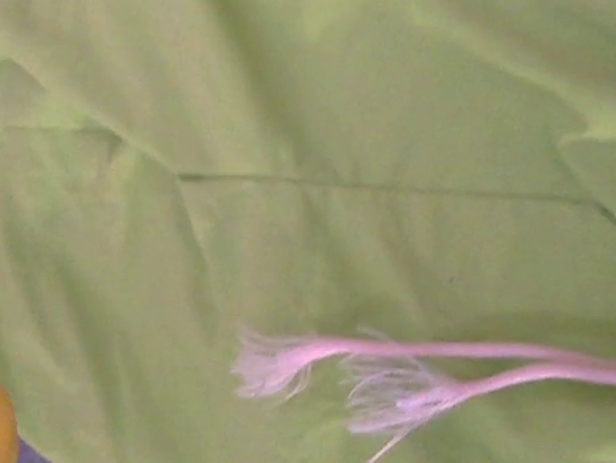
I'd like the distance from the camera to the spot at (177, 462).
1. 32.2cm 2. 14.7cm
1. 32.2cm

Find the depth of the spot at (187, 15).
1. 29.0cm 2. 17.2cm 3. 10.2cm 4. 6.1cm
1. 29.0cm

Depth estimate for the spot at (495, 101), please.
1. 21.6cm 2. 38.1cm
1. 21.6cm

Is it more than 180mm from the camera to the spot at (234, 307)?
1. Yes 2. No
1. Yes

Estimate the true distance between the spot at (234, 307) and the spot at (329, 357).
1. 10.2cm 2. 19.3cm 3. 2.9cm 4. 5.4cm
4. 5.4cm

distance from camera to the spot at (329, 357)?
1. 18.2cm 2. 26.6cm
2. 26.6cm

